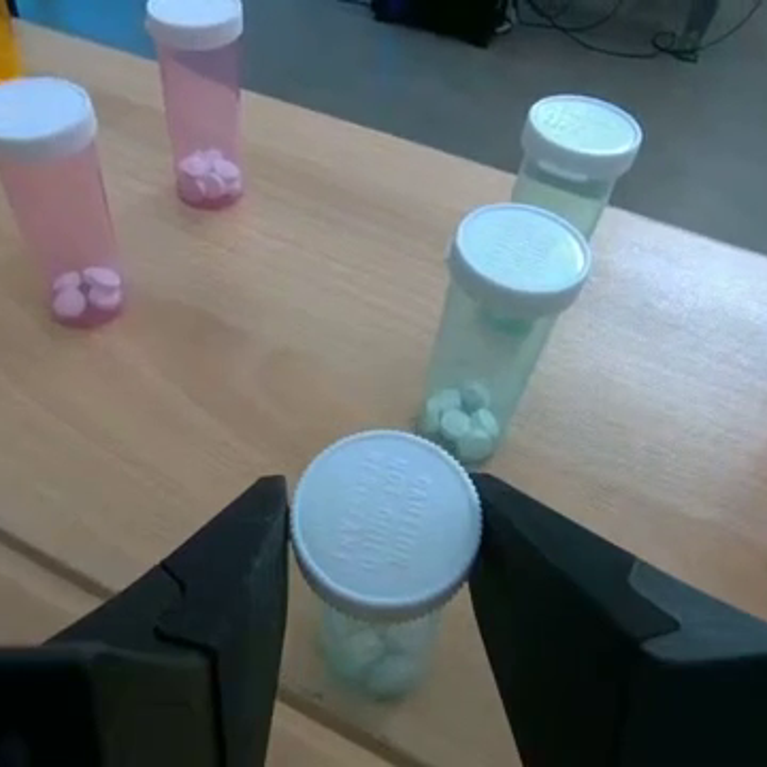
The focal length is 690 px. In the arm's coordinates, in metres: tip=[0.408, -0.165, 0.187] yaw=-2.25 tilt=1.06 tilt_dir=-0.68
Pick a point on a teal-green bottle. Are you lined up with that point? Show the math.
Teal-green bottle: at (376, 640)
Going straight down, the gripper lands at: (388, 501)
Gap right in the image ≈ 0.000 m
Gap up in the image ≈ -0.009 m
Image right, in the arm's axes = (cos(yaw), sin(yaw)) = (cos(-2.25), sin(-2.25)) = (-0.628, -0.778)
Image up, in the arm's axes = (-sin(yaw), cos(yaw)) = (0.778, -0.628)
Move = gap right × image right + gap up × image up = 0.000 × (-0.628, -0.778) + (-0.009) × (0.778, -0.628) = (-0.007, 0.006) m
Target = tip + move = (0.408, -0.165) + (-0.007, 0.006) = (0.401, -0.159) m
Distance to move = √((-0.007)² + 0.006²) = 0.009 m
Lined up (within 0.02 m)? 0.009 < 0.02, so yes
